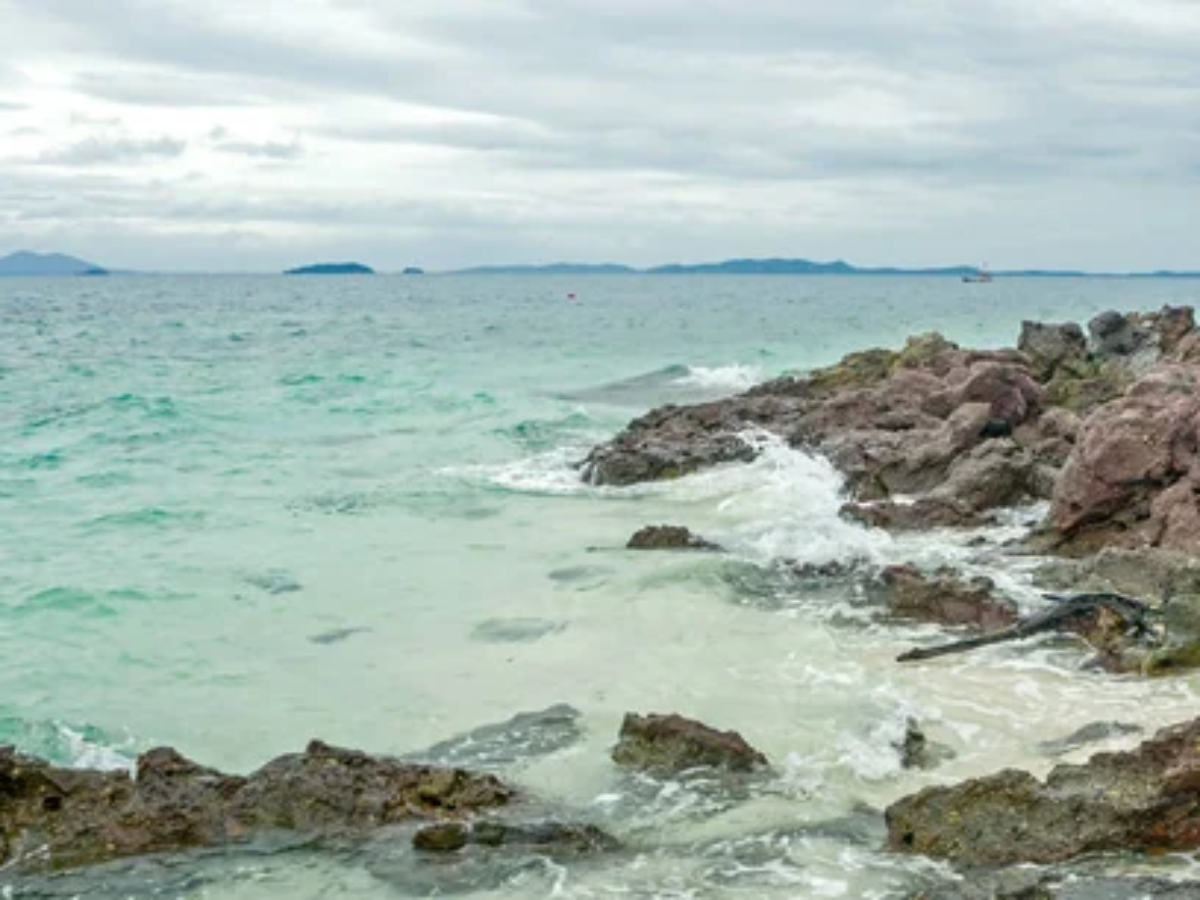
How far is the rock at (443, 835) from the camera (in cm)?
797.3
